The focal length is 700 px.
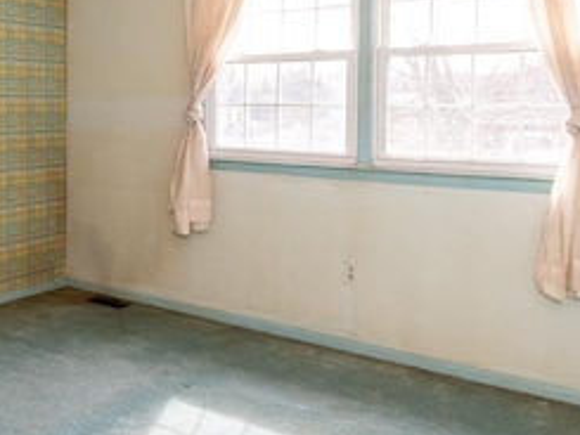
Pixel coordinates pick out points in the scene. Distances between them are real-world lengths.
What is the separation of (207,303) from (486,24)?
2208 mm

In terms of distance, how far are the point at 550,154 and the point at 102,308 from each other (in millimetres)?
2637

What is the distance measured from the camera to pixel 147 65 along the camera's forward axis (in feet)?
14.3

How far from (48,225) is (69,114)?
2.66 feet

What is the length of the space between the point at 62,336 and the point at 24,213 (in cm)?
108

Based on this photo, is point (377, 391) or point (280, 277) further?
point (280, 277)

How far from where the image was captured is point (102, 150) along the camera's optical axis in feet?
15.1

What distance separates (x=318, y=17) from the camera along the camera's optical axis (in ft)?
12.8

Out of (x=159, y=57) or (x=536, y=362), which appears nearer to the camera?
(x=536, y=362)

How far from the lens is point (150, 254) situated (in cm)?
454

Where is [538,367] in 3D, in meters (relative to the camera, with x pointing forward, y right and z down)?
(3.61, 1.05, 0.65)

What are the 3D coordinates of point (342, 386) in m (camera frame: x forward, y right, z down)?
(3.52, 0.20, 0.77)

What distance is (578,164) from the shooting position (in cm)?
329

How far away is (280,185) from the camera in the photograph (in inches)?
161

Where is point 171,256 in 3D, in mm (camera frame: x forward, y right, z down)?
(4475, -764, 251)

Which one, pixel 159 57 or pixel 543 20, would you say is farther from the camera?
pixel 159 57

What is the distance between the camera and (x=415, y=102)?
147 inches

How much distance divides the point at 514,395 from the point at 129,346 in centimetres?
184

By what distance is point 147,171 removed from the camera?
4.47 m

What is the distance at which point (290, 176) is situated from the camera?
4055 mm

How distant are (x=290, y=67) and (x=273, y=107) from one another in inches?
9.9
